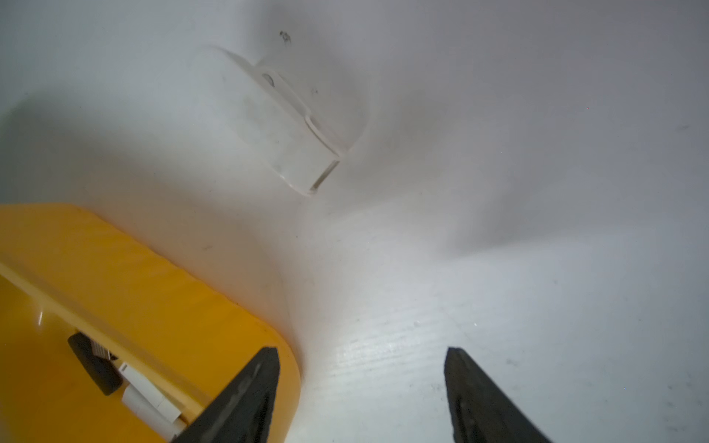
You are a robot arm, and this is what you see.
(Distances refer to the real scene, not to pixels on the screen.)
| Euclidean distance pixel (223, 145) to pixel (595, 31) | 173 mm |
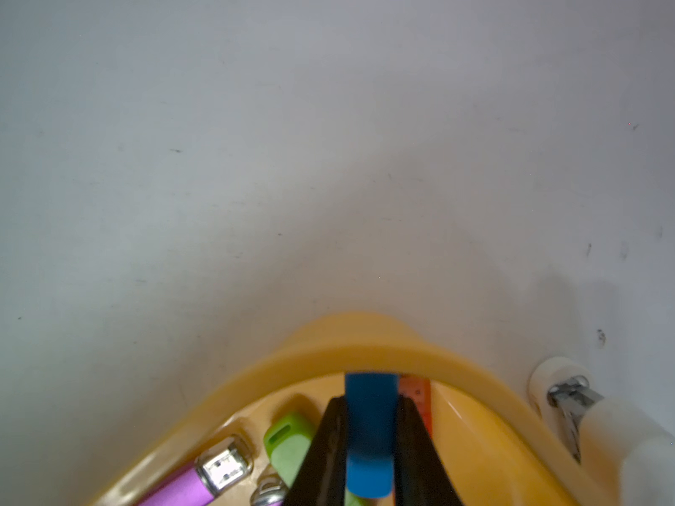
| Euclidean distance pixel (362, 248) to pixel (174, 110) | 86 mm |
